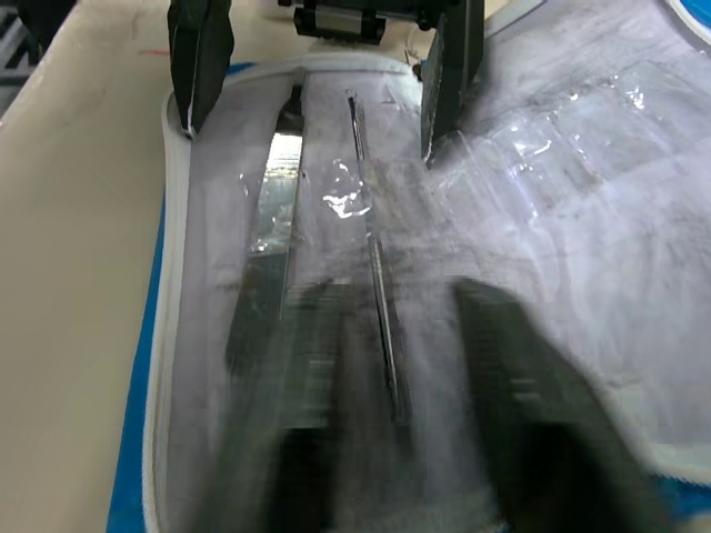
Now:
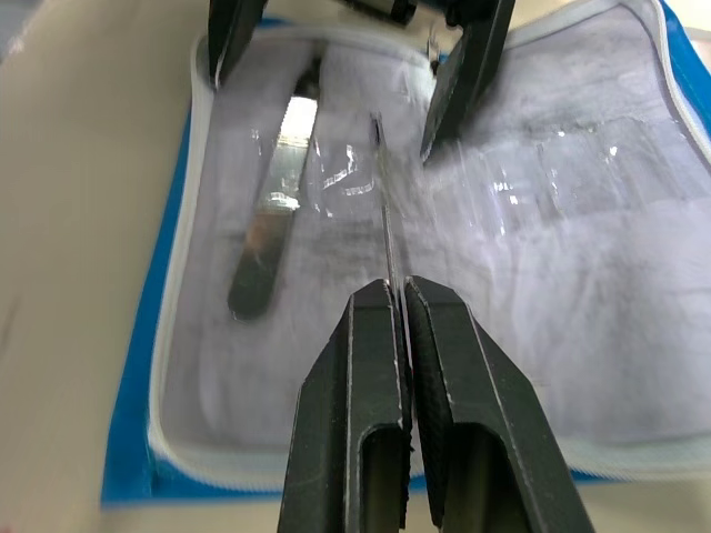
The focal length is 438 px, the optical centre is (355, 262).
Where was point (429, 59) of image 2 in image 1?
[410, 65]
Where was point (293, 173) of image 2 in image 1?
[284, 207]
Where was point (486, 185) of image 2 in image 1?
[502, 170]
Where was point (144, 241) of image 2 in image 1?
[134, 311]
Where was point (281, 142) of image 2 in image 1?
[267, 176]
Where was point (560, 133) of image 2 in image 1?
[572, 97]
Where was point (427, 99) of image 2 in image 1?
[417, 103]
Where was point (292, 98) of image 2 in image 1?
[275, 131]
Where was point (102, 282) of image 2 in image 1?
[91, 365]
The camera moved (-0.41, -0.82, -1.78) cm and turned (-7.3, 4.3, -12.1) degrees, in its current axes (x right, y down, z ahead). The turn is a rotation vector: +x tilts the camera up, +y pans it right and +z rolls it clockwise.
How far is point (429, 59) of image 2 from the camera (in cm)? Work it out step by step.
Same point in image 1: (410, 65)
Lens distortion: small
With the camera's turn undone = (410, 65) rotated by (7.3, -4.3, 12.1) degrees = (428, 10)
Shift in y = 10 - 59 = -49 px
Pixels from centre = 10 - 262 = -252 px
Depth = (focal length · move down - pixels from centre · move ahead) / shift = (438 · (-0.82) - (-252) · (-1.78)) / (-49) = (-359.16 - 448.56) / (-49) = -807.72 / (-49) = 16.5 cm
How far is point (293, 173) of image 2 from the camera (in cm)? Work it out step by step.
Same point in image 1: (284, 207)
Lens distortion: small
With the camera's turn undone = (284, 207) rotated by (7.3, -4.3, 12.1) degrees = (267, 130)
Shift in y = 130 - 173 = -43 px
Pixels from centre = 130 - 262 = -132 px
Depth = (focal length · move down - pixels from centre · move ahead) / shift = (438 · (-0.82) - (-132) · (-1.78)) / (-43) = (-359.16 - 234.96) / (-43) = -594.12 / (-43) = 13.8 cm
